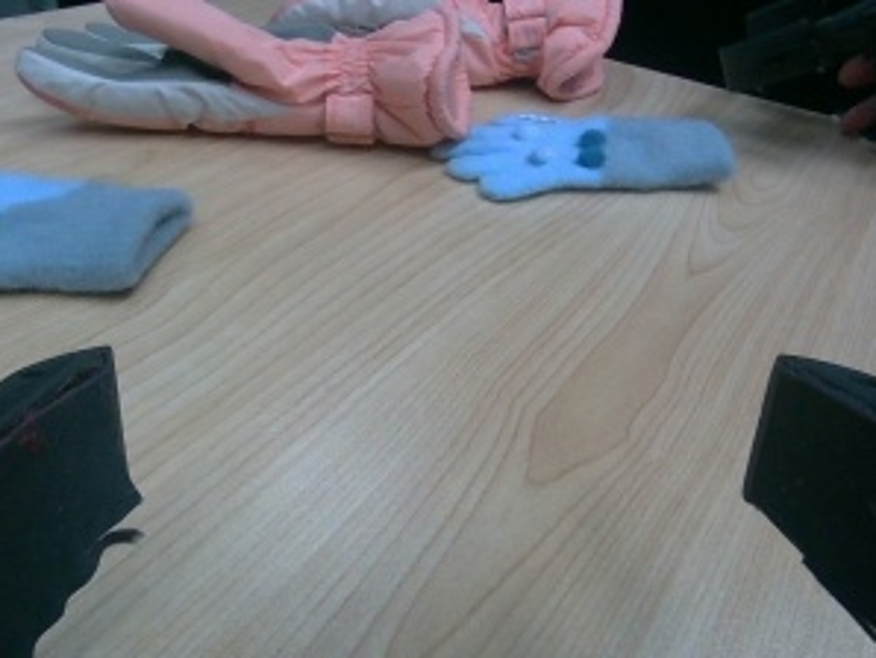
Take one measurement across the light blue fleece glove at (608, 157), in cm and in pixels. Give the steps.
Actual span ~ 13.2 cm
Edge pixels: (439, 157), (733, 157)
Span in the image = 733 - 439 = 294 px
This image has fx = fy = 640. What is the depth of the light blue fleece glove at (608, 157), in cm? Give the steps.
Distance from the camera = focal length * actual span / span in the image = 640 * 13.2 / 294 = 28.7 cm
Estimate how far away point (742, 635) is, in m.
0.133
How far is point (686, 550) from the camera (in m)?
0.148
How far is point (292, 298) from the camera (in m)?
0.212
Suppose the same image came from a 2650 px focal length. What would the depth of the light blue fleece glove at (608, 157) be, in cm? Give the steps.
Distance from the camera = focal length * actual span / span in the image = 2650 * 13.2 / 294 = 119.0 cm
